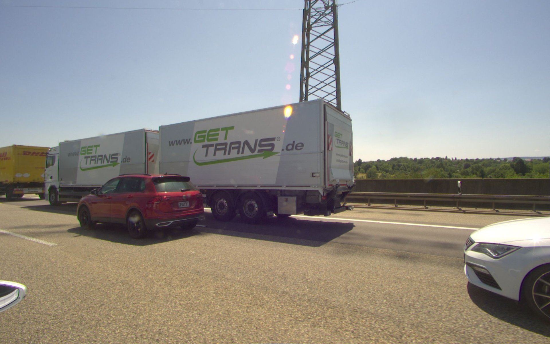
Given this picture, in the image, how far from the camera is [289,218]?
11.0 meters

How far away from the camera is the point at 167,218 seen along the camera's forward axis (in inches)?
274

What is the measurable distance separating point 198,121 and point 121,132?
5.06 m

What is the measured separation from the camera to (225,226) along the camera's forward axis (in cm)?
894

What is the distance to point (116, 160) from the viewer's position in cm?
1351

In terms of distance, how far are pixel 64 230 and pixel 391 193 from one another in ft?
44.2

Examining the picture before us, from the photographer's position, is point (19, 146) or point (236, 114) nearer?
point (236, 114)

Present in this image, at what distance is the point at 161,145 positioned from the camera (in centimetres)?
1172

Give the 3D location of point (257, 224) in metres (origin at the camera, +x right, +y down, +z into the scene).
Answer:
(-0.61, 1.51, 9.42)

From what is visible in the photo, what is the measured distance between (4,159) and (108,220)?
21.8 metres

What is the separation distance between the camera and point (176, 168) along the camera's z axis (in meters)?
11.2

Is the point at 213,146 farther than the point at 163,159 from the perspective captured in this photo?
No

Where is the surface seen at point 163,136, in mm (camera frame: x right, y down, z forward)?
(-4653, -1646, 11656)

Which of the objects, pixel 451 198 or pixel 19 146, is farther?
pixel 19 146

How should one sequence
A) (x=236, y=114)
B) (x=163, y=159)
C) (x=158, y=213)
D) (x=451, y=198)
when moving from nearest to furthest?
(x=158, y=213)
(x=236, y=114)
(x=163, y=159)
(x=451, y=198)

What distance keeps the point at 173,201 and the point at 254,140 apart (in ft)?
10.8

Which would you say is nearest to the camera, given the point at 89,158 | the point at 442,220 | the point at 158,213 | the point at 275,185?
the point at 158,213

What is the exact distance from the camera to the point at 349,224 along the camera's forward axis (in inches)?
383

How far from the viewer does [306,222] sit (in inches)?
392

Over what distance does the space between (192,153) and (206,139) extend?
0.84m

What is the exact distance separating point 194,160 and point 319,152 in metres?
5.04

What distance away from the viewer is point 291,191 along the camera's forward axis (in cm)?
915

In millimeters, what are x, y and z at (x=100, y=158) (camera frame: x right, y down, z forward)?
(-8804, -897, 14191)
